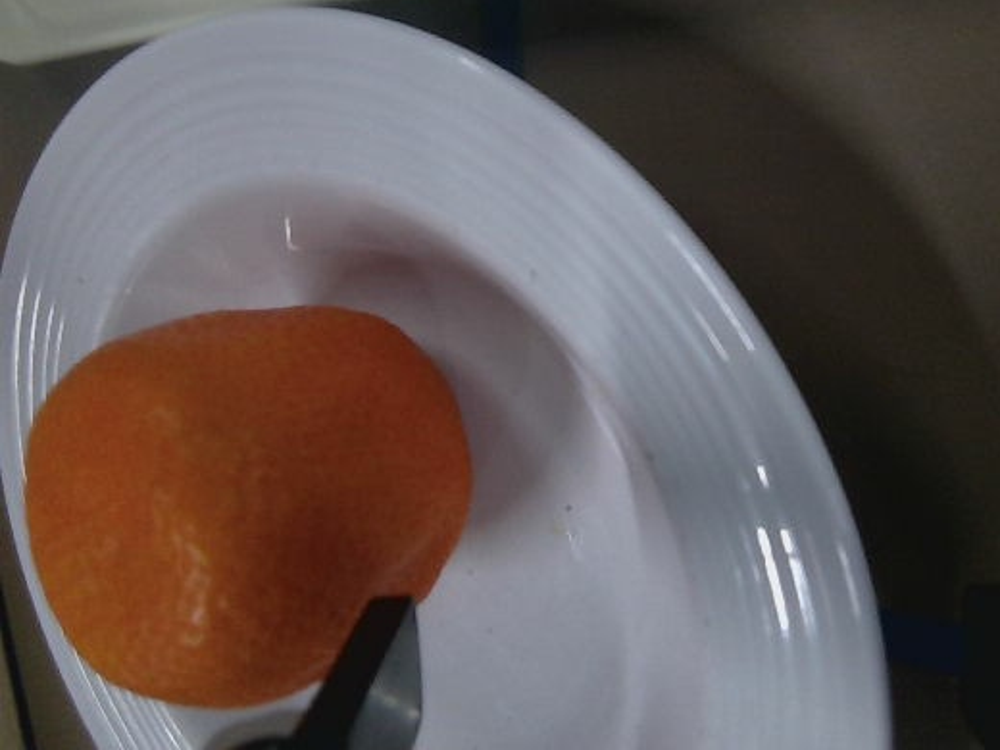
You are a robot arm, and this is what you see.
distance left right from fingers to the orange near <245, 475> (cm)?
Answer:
Something like 6.9 centimetres to the left.
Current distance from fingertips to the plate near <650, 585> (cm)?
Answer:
roughly 0.9 centimetres
